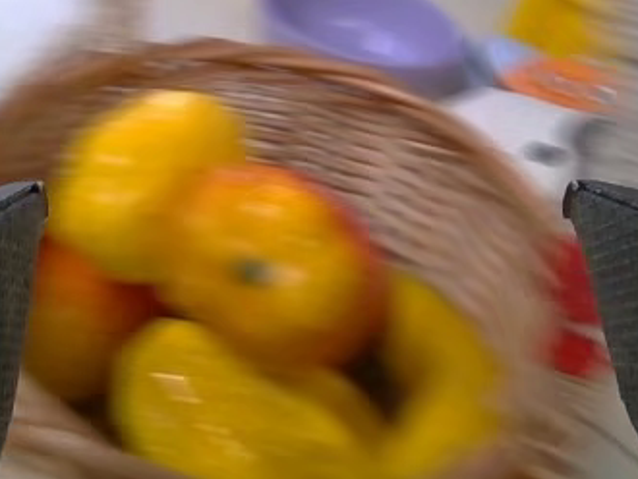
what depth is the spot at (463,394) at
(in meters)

0.239m

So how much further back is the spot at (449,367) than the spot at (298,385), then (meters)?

0.037m

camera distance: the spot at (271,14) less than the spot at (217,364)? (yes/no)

no

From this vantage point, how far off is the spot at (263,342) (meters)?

0.207m

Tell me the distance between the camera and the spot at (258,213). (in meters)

0.207m

